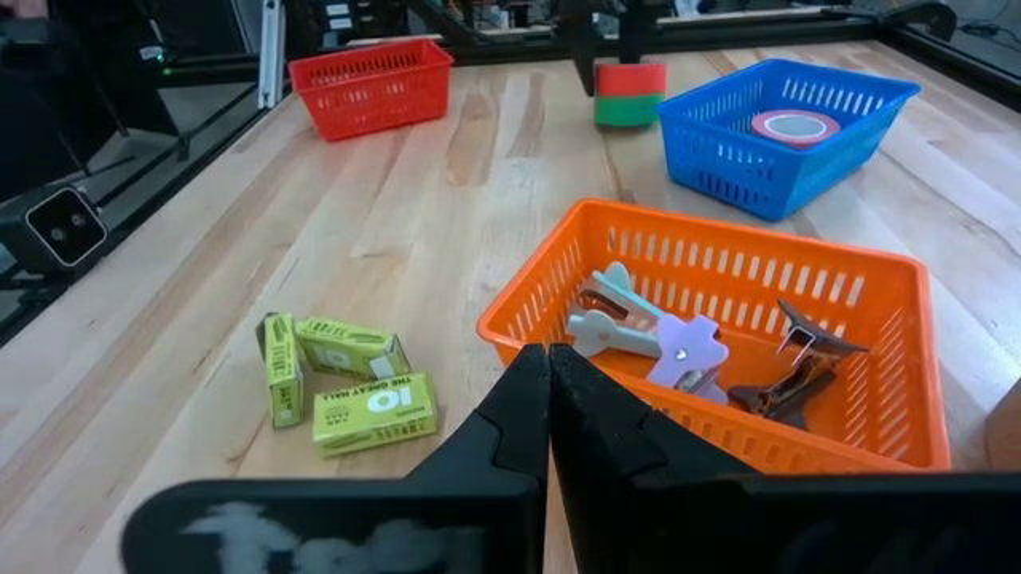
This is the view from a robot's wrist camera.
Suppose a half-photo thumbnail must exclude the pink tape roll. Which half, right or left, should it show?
left
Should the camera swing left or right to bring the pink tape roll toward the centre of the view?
right
